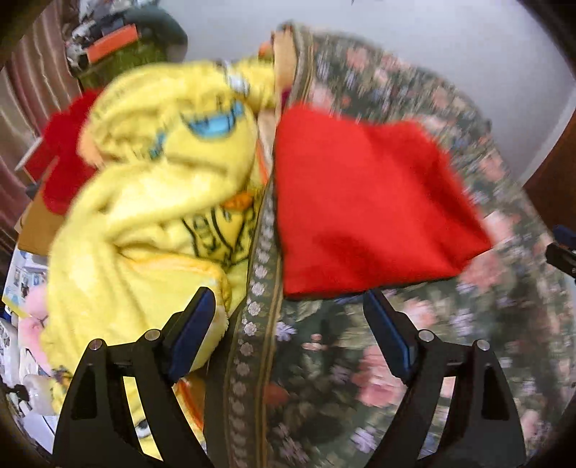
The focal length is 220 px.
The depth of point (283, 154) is 22.3 cm.
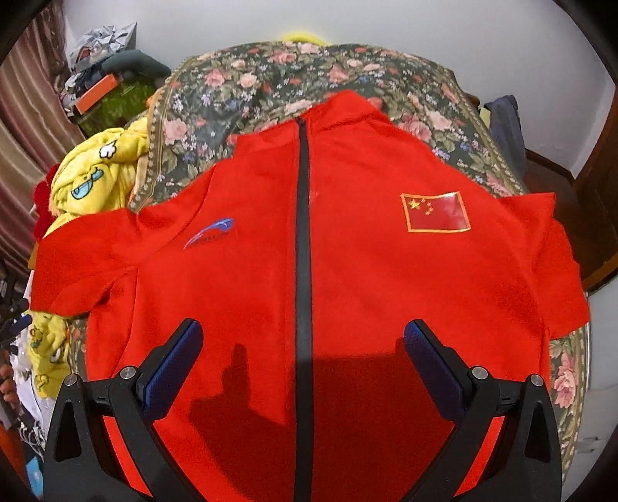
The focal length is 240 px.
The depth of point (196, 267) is 19.9 cm.
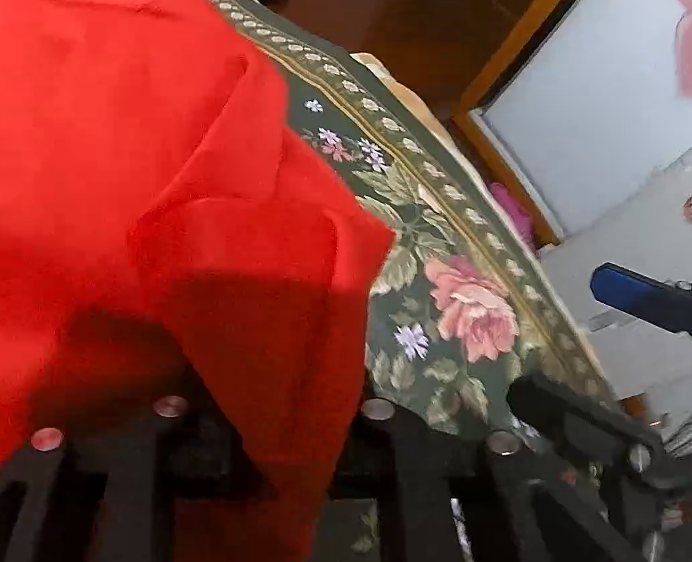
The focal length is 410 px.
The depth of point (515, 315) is 20.5 cm.
